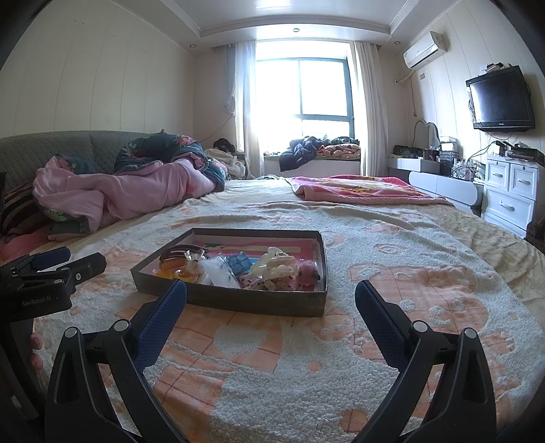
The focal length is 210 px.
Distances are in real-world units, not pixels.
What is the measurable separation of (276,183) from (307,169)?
1394 mm

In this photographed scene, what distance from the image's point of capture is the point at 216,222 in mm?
666

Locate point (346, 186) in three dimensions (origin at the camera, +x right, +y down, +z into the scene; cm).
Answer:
(43.9, -21.1, 113.3)

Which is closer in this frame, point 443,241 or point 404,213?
point 443,241

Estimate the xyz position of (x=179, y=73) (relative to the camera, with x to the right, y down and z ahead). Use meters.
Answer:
(-1.321, -2.177, 2.244)

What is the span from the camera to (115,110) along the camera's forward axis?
4.489ft

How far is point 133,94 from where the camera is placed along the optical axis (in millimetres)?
1547

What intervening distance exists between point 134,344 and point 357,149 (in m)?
3.166

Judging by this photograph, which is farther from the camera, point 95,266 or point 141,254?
point 141,254

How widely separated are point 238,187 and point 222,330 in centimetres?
131.7

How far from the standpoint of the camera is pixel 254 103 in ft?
8.294

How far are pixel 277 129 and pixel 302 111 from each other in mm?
560

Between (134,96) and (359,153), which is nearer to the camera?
(134,96)

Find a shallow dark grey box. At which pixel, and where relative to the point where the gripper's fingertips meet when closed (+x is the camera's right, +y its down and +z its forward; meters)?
[238,300], offset (-0.040, 0.060, 0.119)

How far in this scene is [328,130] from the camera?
3201mm

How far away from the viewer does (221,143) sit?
8.946 feet

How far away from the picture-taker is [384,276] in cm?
30.7

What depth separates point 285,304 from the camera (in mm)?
240
